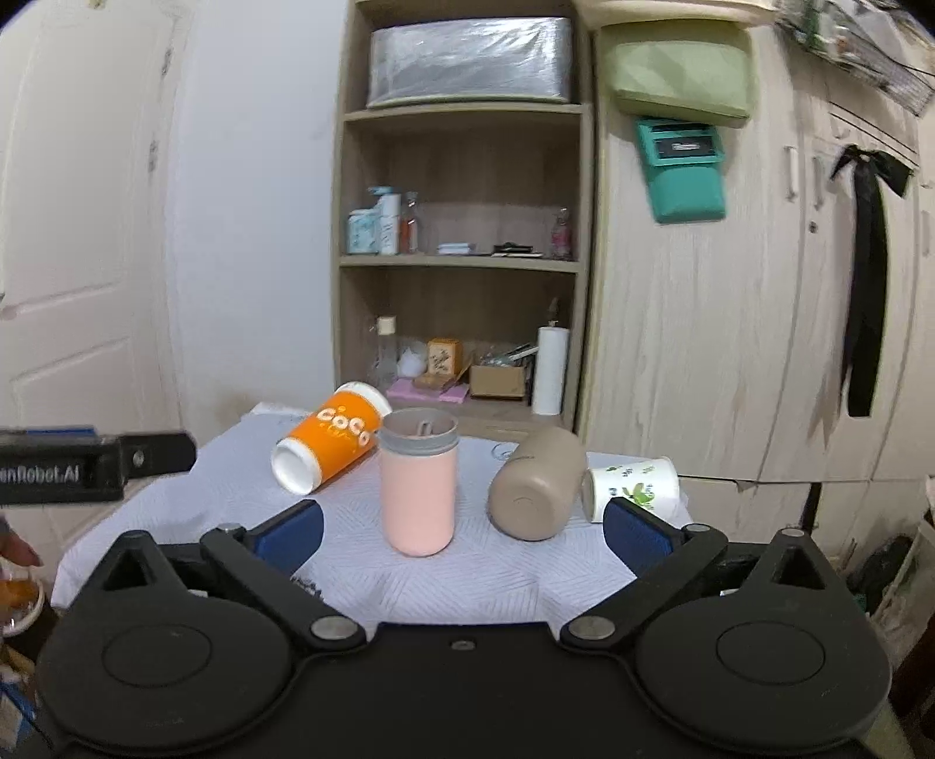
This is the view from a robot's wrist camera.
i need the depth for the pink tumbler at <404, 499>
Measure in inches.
It's about 12.9 in away.
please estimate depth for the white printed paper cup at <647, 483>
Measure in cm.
Approximately 37.8 cm.
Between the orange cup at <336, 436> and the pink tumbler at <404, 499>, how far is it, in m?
Roughly 0.151 m.
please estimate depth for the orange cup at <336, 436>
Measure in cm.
Estimated at 44.5 cm.
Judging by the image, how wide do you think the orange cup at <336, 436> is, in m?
Around 0.069 m across.
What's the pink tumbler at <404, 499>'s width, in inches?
Somewhere near 2.3 in.
